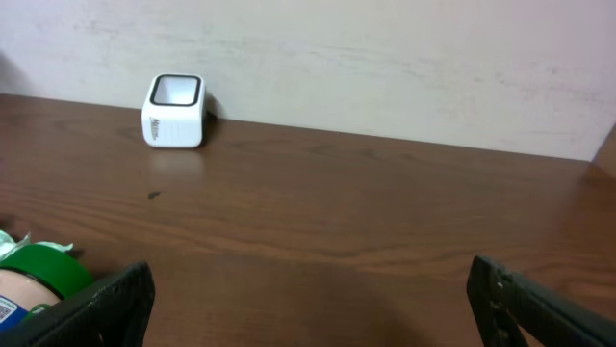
the green Knorr lid offset left or right of the gripper:
left: 18.5 cm
the green Knorr lid forward distance from tips along the tool axis:
9.5 cm
